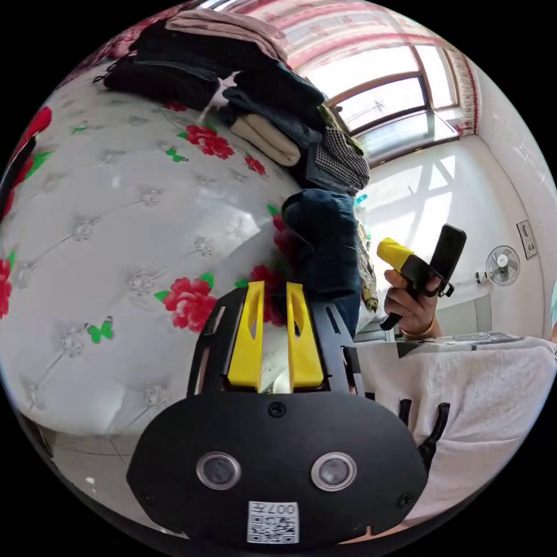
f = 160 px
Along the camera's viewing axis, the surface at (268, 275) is 30.8 centimeters out.
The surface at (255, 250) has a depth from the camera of 29.8 centimeters.
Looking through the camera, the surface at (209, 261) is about 21.9 centimeters away.
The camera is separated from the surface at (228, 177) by 28.8 centimeters.
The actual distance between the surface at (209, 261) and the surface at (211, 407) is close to 20.5 centimeters.
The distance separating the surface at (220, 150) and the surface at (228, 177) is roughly 9.3 centimeters.
